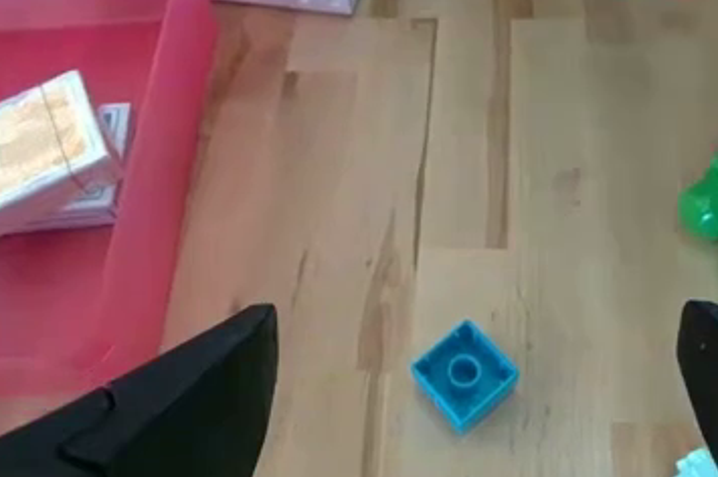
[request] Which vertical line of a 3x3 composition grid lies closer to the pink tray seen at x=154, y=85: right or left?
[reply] left
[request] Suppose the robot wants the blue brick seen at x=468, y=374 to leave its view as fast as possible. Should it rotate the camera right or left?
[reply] left
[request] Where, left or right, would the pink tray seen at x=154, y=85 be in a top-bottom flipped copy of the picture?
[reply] left
